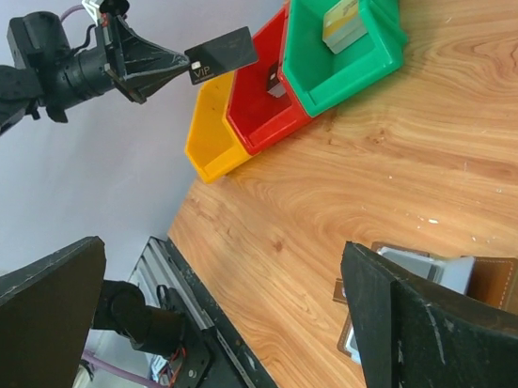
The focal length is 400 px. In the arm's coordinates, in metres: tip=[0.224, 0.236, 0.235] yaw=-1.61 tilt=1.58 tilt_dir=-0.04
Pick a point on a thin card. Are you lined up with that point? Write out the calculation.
Thin card: at (223, 54)
Where the gripper would land if lowered vertically: (506, 367)
Offset right in the picture ≈ -0.113 m
Offset up in the picture ≈ 0.363 m
Picture right, in the arm's axes = (cos(yaw), sin(yaw)) = (cos(-1.61), sin(-1.61)) = (-0.039, -0.999)
Picture up, in the arm's axes = (-sin(yaw), cos(yaw)) = (0.999, -0.039)
Move = offset right × picture right + offset up × picture up = -0.113 × (-0.039, -0.999) + 0.363 × (0.999, -0.039) = (0.367, 0.099) m
Target = tip + move = (0.224, 0.236) + (0.367, 0.099) = (0.591, 0.335) m
Distance to move = √(0.367² + 0.099²) = 0.380 m
Lined up (within 0.02 m)? 0.380 ≥ 0.02, so no
